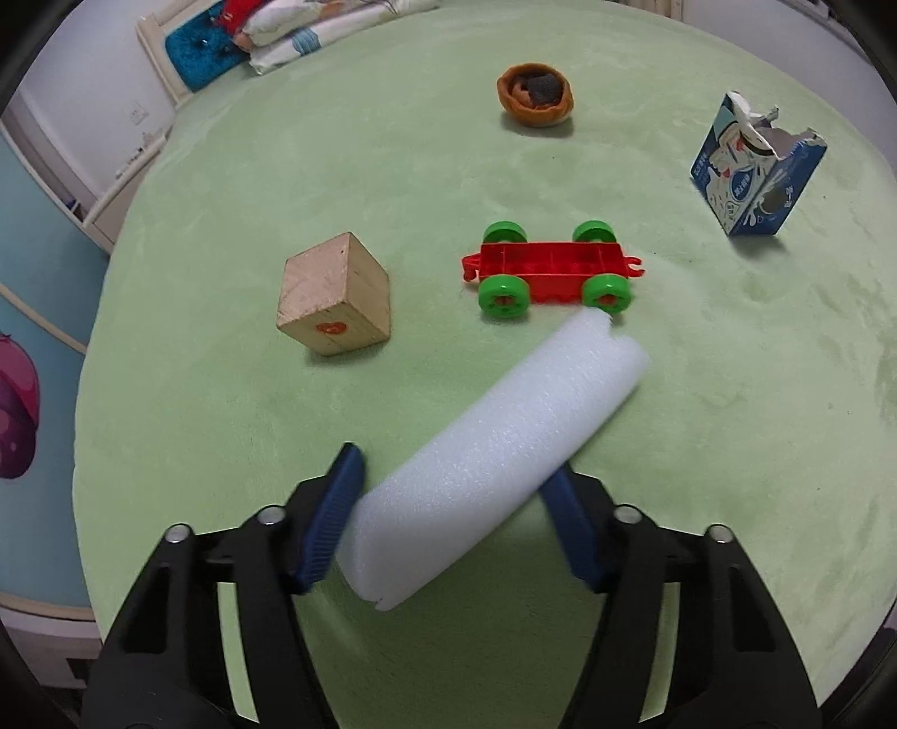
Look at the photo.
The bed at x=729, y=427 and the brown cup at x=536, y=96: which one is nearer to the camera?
The bed

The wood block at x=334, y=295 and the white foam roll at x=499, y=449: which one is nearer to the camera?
The white foam roll

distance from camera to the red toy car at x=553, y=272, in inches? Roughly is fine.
5 inches

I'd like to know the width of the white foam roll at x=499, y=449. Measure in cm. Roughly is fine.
3 centimetres

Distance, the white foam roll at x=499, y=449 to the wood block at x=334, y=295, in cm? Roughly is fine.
8 centimetres

